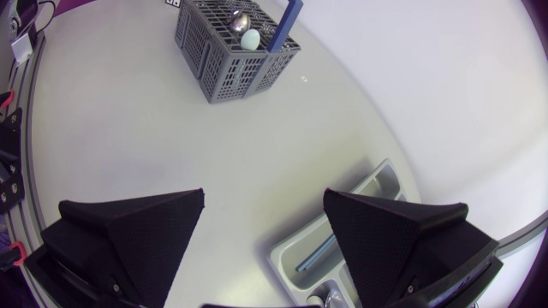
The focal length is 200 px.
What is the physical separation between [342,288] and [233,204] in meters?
0.22

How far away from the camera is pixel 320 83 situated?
50.5 cm

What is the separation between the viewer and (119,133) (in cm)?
22.8

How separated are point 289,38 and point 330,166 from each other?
25.9cm

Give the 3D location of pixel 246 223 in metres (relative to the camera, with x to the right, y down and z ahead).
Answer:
(-0.028, 0.112, 0.258)

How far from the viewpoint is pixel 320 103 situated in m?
0.46

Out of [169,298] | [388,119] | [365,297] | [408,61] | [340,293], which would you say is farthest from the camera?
[388,119]

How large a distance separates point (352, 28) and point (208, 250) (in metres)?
0.75

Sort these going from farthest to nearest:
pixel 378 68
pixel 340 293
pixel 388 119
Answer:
pixel 388 119 > pixel 378 68 > pixel 340 293

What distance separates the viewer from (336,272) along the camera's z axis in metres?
0.23

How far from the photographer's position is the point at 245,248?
0.24m

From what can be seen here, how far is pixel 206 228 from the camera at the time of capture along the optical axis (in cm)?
23.2

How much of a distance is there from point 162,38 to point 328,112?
1.398ft

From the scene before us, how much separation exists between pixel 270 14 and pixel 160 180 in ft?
2.14

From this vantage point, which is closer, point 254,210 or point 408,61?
point 254,210

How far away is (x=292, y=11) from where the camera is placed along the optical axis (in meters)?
0.20

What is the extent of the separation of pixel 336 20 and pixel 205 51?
56.9cm

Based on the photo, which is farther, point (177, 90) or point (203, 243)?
point (177, 90)

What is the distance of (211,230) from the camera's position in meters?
0.23

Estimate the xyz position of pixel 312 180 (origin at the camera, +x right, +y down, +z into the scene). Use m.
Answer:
(0.085, 0.067, 0.343)

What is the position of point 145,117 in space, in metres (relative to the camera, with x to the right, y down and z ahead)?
(-0.185, -0.041, 0.258)

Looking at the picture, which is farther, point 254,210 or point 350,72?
point 350,72

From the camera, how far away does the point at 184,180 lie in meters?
0.25
